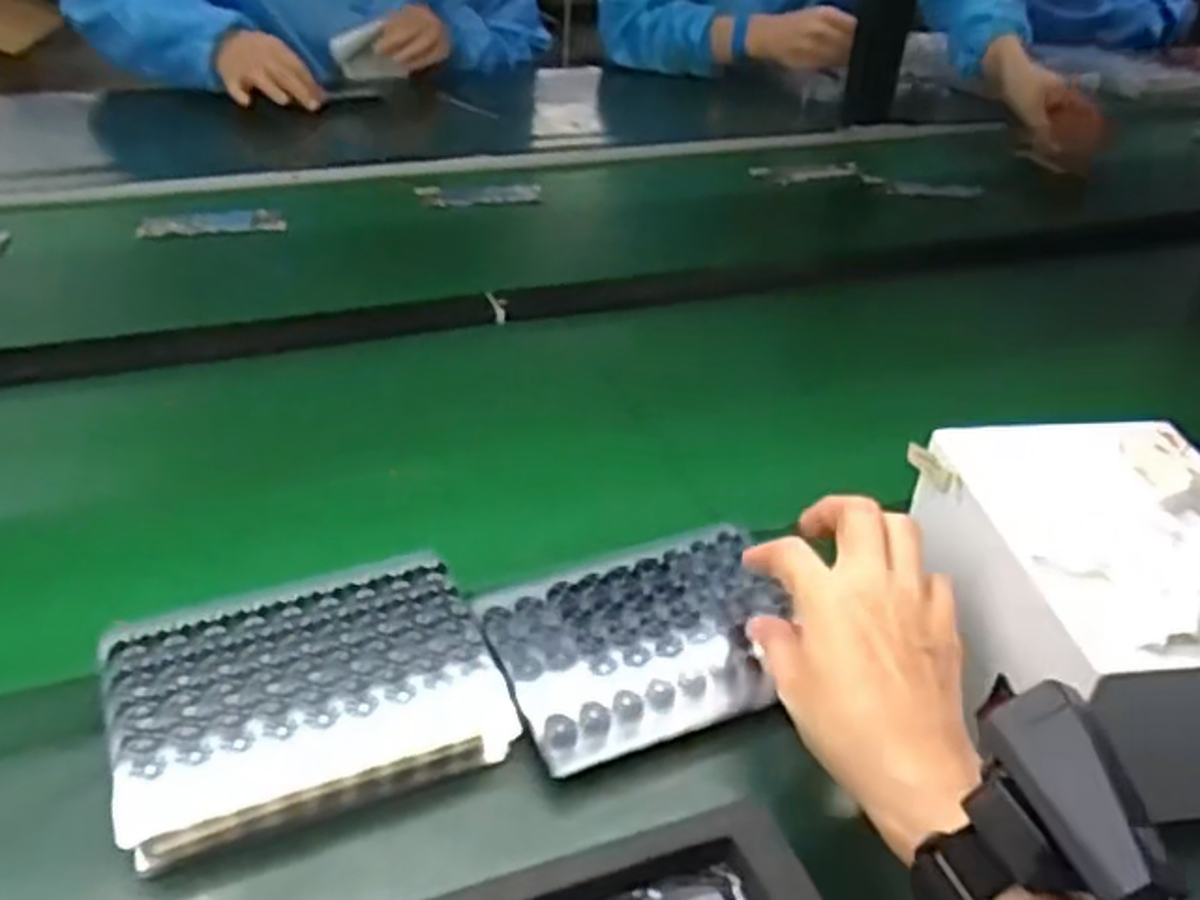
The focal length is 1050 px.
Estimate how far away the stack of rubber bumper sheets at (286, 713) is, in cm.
45.9
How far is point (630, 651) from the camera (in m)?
0.484
